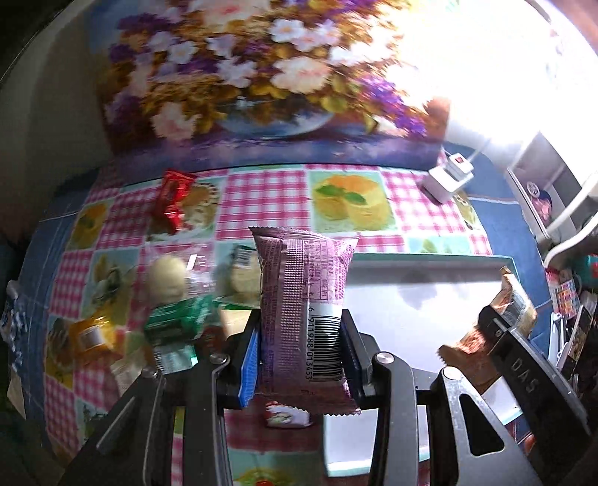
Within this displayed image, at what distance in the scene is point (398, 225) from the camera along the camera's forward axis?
293 millimetres

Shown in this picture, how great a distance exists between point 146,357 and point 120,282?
0.123 meters

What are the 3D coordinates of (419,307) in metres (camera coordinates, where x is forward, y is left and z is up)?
(0.239, -0.144, -0.060)

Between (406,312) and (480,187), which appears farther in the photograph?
(480,187)

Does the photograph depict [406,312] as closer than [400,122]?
Yes

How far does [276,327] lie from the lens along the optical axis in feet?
0.333

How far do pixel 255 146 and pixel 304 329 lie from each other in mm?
311

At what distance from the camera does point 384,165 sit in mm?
346

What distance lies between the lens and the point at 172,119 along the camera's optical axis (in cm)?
27.3

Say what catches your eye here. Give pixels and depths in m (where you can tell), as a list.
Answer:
- orange packet [90,335]
- purple snack packet [305,310]: 0.102 m
- green packet [176,323]: 0.191 m
- bench [262,194]: 0.320 m
- red wrapper [173,200]: 0.268 m

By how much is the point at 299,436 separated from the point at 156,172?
1.492 feet

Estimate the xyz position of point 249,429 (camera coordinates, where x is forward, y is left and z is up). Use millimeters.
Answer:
(185, 51, -179)

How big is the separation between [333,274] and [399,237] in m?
0.212

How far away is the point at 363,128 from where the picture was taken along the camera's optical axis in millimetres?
301

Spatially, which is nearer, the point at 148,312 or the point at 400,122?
the point at 148,312

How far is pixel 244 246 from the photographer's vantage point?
0.276 meters

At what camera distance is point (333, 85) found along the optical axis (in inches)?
9.90

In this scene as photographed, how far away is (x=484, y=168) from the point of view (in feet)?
1.215
